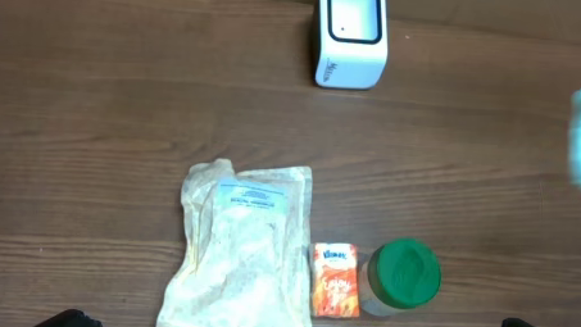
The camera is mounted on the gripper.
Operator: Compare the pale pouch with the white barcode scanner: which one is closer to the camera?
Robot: The pale pouch.
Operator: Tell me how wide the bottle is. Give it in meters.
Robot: 0.080 m.
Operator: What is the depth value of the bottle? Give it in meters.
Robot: 0.392 m.
